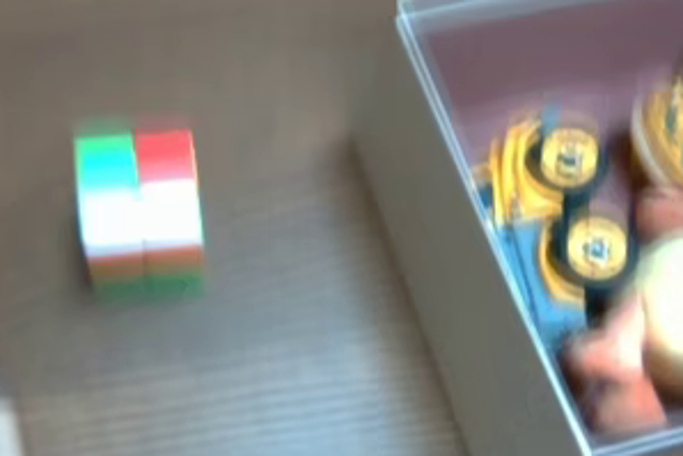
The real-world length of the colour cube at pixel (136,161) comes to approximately 2.8 inches.
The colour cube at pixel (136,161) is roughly 1.9 inches across.
